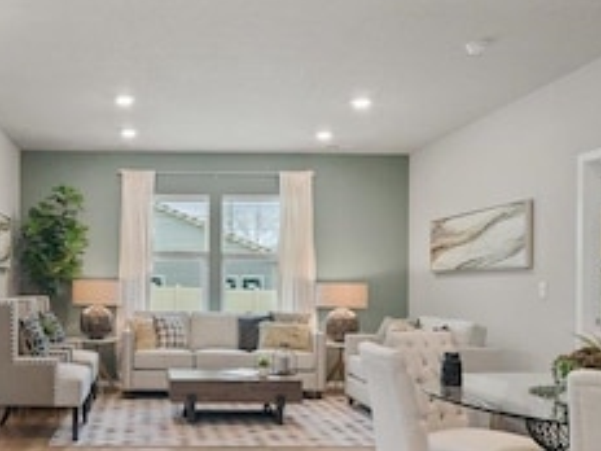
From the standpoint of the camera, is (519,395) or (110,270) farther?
(110,270)

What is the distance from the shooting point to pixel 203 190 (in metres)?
9.36

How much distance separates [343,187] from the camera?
31.4 ft

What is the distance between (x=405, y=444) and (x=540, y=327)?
3957mm

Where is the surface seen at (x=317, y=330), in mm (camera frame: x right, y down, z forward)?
(135, 1136, 8667)

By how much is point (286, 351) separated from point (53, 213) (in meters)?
2.94

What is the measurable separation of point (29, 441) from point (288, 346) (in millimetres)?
3304

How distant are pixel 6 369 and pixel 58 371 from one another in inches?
14.9

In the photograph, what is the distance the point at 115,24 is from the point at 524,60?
2787 mm

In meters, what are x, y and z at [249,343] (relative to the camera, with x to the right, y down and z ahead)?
(-0.56, 1.25, 8.42)

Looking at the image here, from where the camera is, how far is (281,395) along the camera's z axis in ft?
21.1

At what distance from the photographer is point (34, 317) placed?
6.21 m

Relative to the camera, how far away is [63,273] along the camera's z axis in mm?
8327

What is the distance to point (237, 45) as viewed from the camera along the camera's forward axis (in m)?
5.16

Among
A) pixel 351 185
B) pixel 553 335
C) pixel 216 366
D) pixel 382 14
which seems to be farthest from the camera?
pixel 351 185

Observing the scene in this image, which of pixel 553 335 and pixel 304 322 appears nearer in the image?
pixel 553 335

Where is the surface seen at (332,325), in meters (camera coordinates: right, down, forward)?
(0.30, 1.10, 8.84)

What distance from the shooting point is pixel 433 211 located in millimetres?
8792

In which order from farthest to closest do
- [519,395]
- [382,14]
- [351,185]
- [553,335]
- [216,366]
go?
[351,185], [216,366], [553,335], [382,14], [519,395]

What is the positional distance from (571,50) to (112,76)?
3.05 meters

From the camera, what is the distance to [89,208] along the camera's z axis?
8.95 meters

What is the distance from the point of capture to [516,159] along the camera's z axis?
6976 mm
